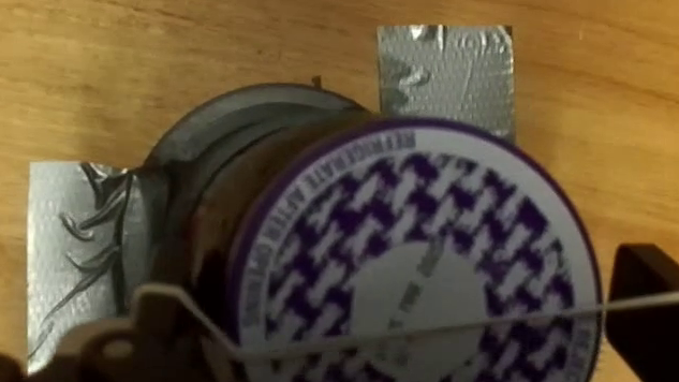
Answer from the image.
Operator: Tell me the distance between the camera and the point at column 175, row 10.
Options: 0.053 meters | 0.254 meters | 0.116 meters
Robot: 0.254 meters
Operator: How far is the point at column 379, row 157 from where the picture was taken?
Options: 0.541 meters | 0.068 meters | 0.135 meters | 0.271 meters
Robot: 0.135 meters
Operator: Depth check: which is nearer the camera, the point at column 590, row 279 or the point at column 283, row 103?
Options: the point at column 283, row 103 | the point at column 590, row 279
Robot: the point at column 590, row 279
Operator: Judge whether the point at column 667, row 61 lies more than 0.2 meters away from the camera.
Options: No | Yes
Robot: Yes
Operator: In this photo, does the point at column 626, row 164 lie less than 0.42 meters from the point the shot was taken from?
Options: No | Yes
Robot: Yes
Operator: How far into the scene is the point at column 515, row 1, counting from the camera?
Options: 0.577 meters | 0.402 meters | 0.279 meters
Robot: 0.279 meters
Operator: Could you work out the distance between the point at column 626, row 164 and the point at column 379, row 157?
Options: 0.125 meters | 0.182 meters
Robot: 0.182 meters
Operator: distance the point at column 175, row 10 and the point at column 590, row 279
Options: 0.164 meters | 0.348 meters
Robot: 0.164 meters
